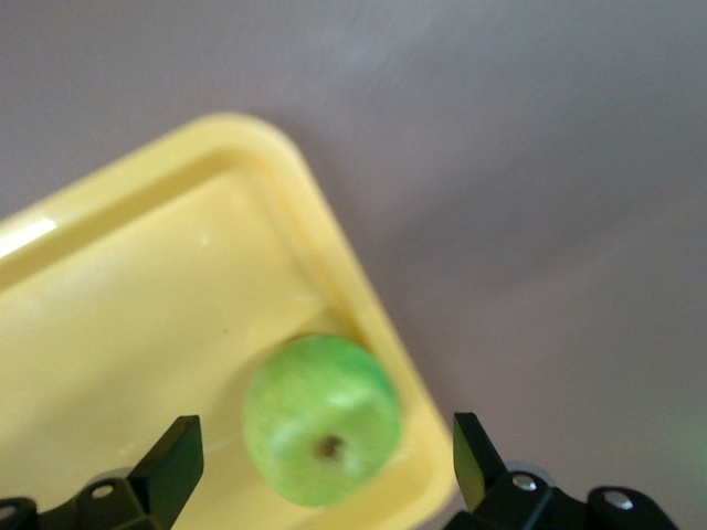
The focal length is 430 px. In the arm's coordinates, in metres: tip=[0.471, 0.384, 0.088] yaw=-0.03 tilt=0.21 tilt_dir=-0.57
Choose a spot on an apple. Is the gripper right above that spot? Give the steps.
Apple: at (323, 424)
Going straight down, the gripper lands at: (317, 372)
Gap right in the image ≈ 0.001 m
Gap up in the image ≈ -0.017 m
Image right, in the arm's axes = (cos(yaw), sin(yaw)) = (cos(-0.03), sin(-0.03)) = (1.000, -0.030)
Image up, in the arm's axes = (-sin(yaw), cos(yaw)) = (0.030, 1.000)
Move = gap right × image right + gap up × image up = 0.001 × (1.000, -0.030) + (-0.017) × (0.030, 1.000) = (0.000, -0.017) m
New position = tip + move = (0.471, 0.384) + (0.000, -0.017) = (0.471, 0.367) m
Length of the move = √(0.000² + (-0.017)²) = 0.017 m
Lined up (within 0.02 m)? 0.017 < 0.02, so yes
